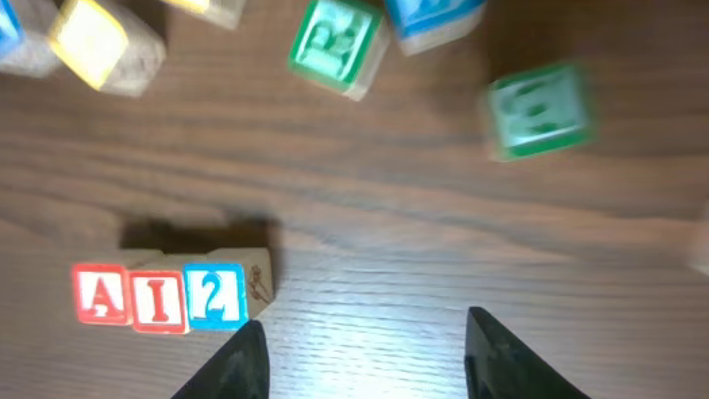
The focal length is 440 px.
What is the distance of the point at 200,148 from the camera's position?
0.222 metres

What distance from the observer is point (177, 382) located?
0.241 meters

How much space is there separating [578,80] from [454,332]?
0.125 m

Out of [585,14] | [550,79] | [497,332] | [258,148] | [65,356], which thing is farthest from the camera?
[65,356]

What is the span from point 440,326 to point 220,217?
0.122 meters

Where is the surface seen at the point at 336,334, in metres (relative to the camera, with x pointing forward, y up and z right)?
(0.219, -0.067, -0.009)

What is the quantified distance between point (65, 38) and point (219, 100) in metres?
0.072

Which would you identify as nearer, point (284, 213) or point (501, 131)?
point (501, 131)

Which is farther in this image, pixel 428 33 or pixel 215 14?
pixel 215 14

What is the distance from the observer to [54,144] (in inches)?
9.45

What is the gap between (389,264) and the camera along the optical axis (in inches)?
8.24

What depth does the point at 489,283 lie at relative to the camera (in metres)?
0.201

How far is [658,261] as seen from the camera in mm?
186

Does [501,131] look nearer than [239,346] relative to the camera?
No

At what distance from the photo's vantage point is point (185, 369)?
23.9 cm

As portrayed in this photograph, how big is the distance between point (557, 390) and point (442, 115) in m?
0.151

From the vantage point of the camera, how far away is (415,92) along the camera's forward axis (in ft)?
0.650

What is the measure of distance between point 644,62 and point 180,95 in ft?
0.699

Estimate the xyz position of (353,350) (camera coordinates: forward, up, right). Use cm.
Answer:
(21.8, -7.5, -0.1)

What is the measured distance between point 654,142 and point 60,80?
293mm

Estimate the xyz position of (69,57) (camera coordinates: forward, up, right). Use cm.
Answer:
(19.8, 6.5, -13.1)

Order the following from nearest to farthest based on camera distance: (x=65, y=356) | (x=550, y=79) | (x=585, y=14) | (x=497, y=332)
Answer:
(x=497, y=332) < (x=550, y=79) < (x=585, y=14) < (x=65, y=356)

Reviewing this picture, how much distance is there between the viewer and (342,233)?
0.212m
